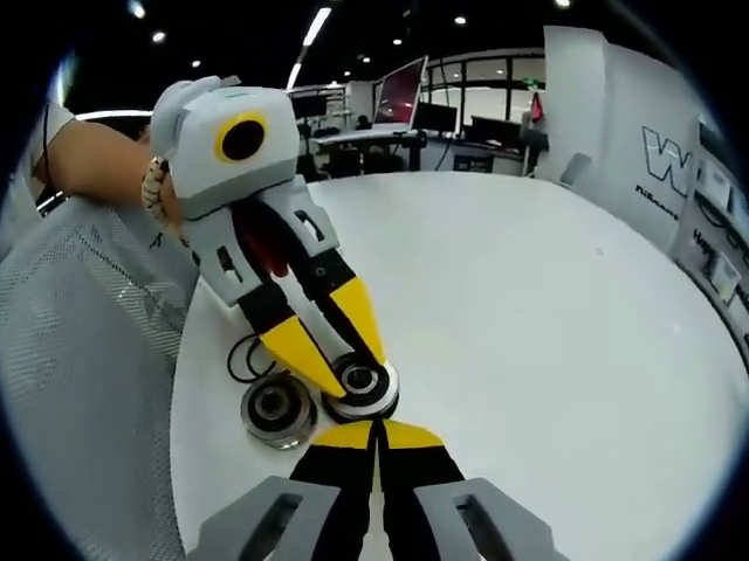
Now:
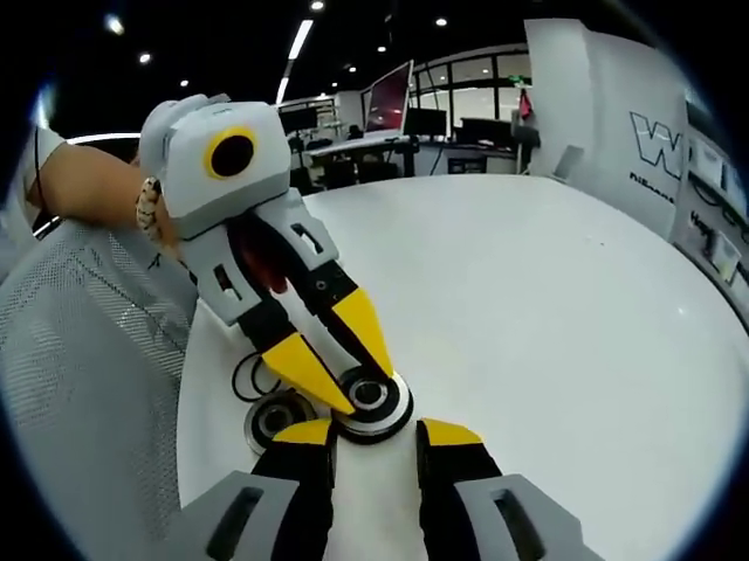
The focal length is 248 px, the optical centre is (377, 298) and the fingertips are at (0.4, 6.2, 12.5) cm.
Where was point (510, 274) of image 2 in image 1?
[507, 274]
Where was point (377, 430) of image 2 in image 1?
[366, 414]
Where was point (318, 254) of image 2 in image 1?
[320, 241]
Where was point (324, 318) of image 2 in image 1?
[321, 304]
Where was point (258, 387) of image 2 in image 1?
[252, 368]
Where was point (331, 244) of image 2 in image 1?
[333, 233]
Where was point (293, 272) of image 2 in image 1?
[294, 258]
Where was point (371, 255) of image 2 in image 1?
[371, 245]
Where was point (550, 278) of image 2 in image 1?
[547, 282]
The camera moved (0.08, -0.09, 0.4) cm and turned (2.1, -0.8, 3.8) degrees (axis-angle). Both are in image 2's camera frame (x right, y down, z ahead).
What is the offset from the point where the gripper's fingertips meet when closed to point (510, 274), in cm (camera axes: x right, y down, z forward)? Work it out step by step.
In image 1: (507, 274)
Lens distortion: too large to triangulate
Depth ≈ 22.7 cm
Right of the camera ≈ 13.7 cm
Down from the camera ≈ -2.5 cm
From the fingertips = (right, down, depth) - fingertips = (13.7, -2.5, 22.7) - (0.4, 6.2, 12.5) = (13.3, -8.7, 10.2) cm
Between the fingers? no
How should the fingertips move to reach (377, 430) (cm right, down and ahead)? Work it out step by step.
In image 1: (366, 414)
Lens distortion: small
Corrected for the turn = (366, 414) rotated by (-2.1, 0.8, -3.8) degrees = (377, 426)
Disparity in y = 426 - 430 = -4 px, too small to triangulate
Depth ≈ 10.7 cm
Right of the camera ≈ 0.0 cm
Down from the camera ≈ 6.4 cm
From the fingertips = (right, down, depth) - fingertips = (0.0, 6.4, 10.7) - (0.4, 6.2, 12.5) = (-0.4, 0.2, -1.8) cm
Between the fingers? yes
